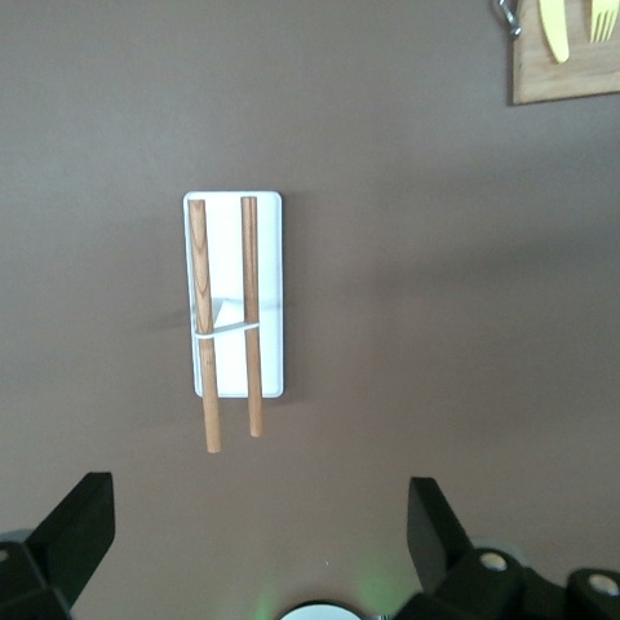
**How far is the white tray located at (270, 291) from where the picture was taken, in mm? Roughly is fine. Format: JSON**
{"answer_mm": 565}

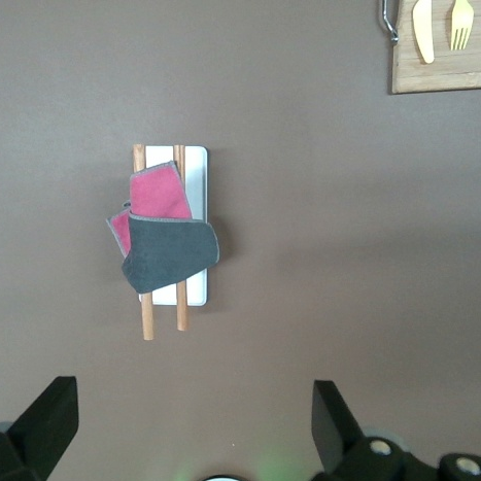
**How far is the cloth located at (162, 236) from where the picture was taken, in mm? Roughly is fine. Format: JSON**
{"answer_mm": 477}

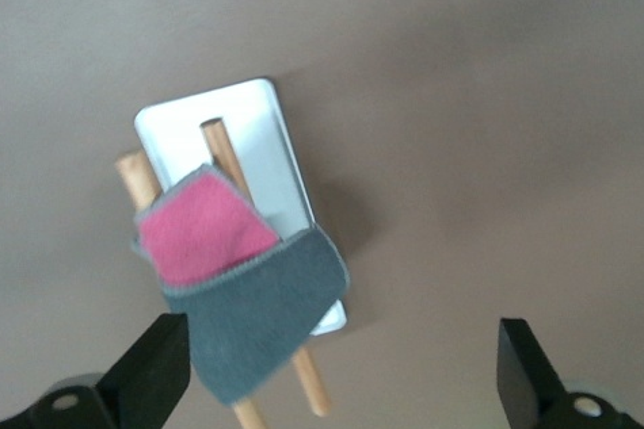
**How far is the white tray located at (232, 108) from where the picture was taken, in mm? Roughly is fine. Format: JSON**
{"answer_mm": 401}

